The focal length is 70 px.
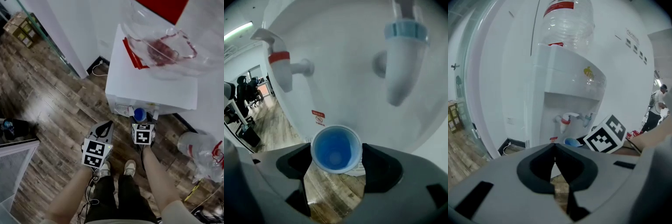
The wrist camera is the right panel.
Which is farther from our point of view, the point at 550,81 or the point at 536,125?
the point at 536,125

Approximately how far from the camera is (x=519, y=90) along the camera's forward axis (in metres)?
0.448

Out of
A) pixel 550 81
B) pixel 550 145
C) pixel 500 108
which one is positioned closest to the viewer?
pixel 550 145

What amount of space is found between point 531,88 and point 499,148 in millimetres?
800

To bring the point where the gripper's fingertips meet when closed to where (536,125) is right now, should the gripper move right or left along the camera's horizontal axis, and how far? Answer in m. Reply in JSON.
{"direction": "left", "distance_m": 0.054}

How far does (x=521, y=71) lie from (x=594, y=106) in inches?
20.62

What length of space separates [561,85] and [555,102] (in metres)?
0.044

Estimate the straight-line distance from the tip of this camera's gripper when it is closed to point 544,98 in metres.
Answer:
0.088

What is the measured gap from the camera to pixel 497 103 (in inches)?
16.36

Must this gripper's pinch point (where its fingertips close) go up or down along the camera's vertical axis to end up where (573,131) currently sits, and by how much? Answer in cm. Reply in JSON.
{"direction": "down", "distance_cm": 3.3}

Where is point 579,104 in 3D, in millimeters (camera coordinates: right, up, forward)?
(62, 25, 211)

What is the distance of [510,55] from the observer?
1.078 feet

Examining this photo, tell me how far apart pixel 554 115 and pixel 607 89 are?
354mm

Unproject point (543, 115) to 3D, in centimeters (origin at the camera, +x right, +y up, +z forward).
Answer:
(-4.2, -0.8, 16.0)

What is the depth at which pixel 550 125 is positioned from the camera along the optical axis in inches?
8.11

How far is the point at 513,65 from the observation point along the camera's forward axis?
1.200ft

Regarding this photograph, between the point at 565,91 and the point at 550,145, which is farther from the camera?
the point at 565,91

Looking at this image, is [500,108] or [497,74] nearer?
[497,74]

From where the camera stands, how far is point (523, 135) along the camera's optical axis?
62.4 centimetres

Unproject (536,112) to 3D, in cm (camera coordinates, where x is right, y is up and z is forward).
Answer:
(-5.2, -0.1, 13.8)

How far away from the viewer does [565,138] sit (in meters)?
0.283

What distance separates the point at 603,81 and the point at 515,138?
906mm

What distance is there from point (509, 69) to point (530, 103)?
20.37 inches

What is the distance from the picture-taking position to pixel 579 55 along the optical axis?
0.128 m

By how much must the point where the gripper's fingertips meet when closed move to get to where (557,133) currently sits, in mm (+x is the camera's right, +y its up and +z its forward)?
(-3, -29, 137)

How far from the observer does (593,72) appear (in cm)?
17.3

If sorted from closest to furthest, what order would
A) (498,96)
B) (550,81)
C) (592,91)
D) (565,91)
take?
(550,81), (565,91), (592,91), (498,96)
